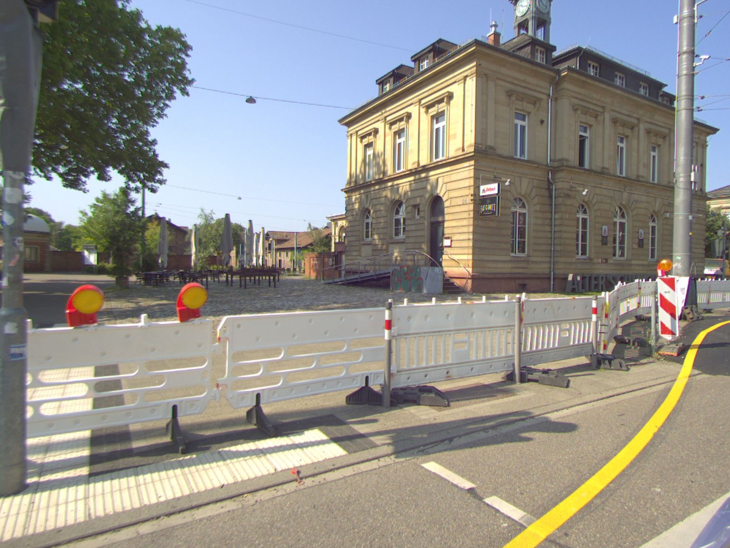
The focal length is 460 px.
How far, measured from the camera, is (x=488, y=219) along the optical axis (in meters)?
19.7

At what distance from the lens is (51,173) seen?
26.5 m

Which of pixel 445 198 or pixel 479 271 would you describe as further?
pixel 445 198

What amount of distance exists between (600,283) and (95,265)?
41.8 meters

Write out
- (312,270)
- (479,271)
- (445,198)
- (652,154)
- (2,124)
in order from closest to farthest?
(2,124)
(479,271)
(445,198)
(652,154)
(312,270)

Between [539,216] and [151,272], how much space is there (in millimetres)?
22360

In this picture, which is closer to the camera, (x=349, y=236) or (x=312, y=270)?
(x=349, y=236)

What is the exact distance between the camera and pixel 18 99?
2.73 metres

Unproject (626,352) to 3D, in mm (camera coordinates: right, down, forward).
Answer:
(4601, 1330, 7883)

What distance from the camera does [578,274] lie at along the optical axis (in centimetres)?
2188

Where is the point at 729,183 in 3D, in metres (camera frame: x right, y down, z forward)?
(43.34, -10.34, 52.69)

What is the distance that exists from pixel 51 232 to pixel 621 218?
45.1 metres

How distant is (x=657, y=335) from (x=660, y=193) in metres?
20.0

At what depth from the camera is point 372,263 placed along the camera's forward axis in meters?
26.9

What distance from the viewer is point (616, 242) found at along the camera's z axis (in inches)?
926

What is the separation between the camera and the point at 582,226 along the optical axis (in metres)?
22.7

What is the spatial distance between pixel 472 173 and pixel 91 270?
37.9m

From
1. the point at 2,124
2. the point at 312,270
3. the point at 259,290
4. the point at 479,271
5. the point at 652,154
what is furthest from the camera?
the point at 312,270

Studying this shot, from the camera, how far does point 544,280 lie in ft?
70.8

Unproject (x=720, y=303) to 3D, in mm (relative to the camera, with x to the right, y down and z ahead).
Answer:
(11988, 967, 14983)

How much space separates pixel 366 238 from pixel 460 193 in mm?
9166

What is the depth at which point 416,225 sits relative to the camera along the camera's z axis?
23030 mm

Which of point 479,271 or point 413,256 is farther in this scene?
point 413,256
